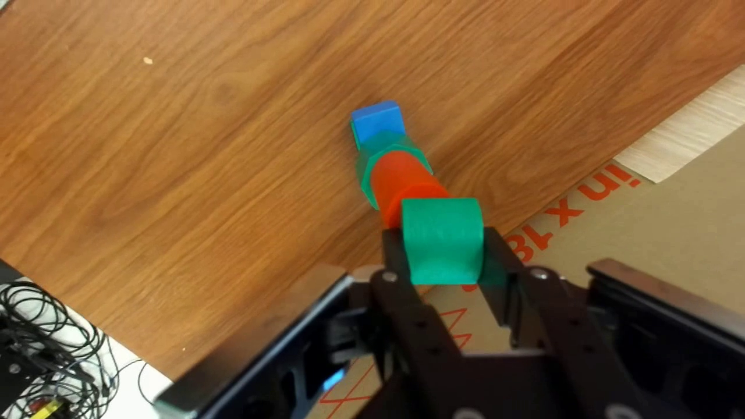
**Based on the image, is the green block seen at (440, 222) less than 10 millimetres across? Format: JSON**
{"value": false}

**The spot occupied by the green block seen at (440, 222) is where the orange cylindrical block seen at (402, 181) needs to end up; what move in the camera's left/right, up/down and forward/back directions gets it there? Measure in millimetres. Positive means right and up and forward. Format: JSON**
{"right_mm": 12, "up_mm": -17, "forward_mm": -35}

